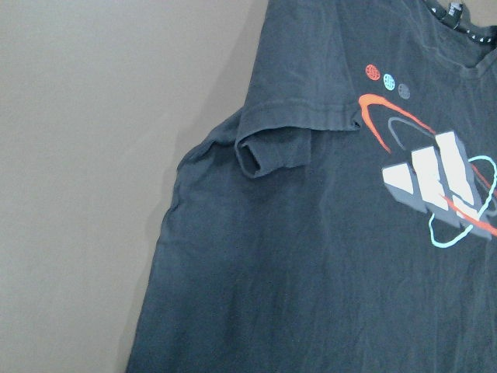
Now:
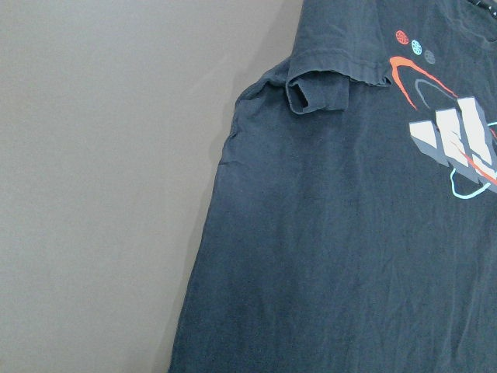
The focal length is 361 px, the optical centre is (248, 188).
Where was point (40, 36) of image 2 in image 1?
out of view
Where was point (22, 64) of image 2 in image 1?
out of view
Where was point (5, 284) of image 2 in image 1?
out of view
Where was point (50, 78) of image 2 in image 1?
out of view
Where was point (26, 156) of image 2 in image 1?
out of view
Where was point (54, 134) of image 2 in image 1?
out of view
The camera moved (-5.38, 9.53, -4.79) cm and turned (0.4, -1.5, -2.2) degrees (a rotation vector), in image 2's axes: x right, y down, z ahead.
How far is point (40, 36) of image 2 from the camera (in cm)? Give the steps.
Match in image 1: out of view, so can't triangulate
Depth ≈ 23.5 cm
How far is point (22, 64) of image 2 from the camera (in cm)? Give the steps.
Match in image 1: out of view, so can't triangulate
Depth ≈ 22.5 cm
